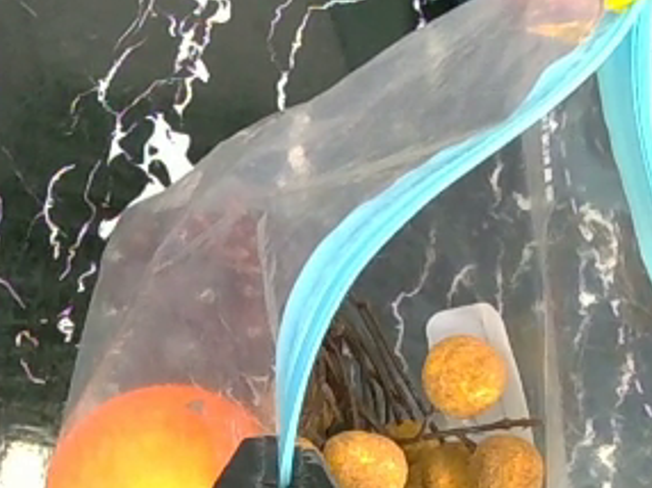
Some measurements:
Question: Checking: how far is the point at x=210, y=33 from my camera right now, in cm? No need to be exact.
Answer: 40 cm

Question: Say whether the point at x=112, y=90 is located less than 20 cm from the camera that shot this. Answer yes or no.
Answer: no

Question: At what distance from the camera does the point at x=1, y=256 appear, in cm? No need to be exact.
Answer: 36 cm

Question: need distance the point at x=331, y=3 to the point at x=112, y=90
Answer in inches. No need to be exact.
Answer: 4 in

